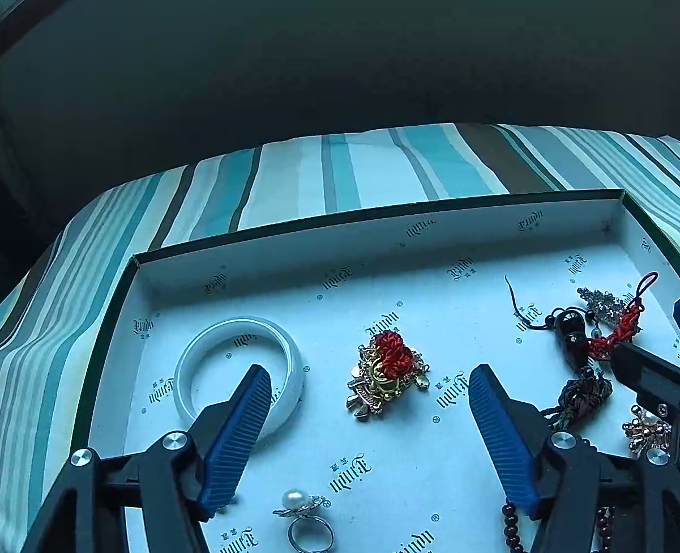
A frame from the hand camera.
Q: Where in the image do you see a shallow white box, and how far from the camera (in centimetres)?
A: <313, 252>, 19.7 centimeters
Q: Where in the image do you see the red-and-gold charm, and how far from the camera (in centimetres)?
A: <387, 373>, 14.1 centimeters
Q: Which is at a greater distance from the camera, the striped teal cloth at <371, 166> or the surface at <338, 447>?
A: The striped teal cloth at <371, 166>, it's more distant.
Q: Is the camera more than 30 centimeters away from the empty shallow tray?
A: I can't spot any empty shallow tray.
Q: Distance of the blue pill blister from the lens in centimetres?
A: The camera can't see the blue pill blister from here.
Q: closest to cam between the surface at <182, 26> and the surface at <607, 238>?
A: I'd say the surface at <607, 238>.
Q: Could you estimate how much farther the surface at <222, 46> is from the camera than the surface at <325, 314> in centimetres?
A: My estimate is 26.4 centimeters.
